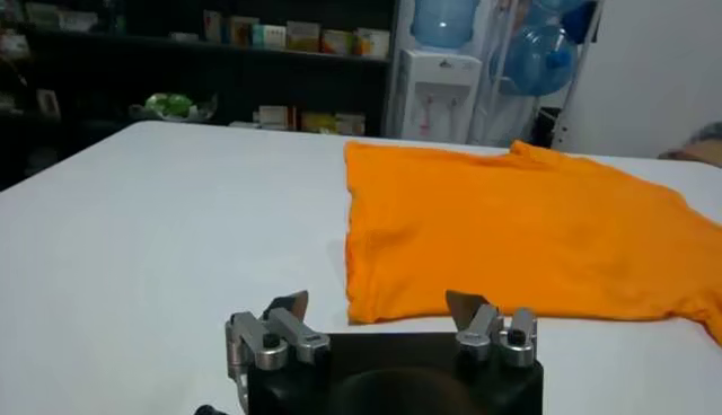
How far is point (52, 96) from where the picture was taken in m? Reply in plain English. Roughly 1.74 m.
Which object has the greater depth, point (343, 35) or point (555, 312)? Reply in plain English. Farther: point (343, 35)
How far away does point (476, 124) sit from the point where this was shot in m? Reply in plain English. Around 1.93 m.
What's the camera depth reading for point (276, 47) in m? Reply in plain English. It's 1.68 m away.
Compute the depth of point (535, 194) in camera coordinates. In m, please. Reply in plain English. Estimated at 0.57 m.
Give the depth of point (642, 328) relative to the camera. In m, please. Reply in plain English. Close to 0.34 m.
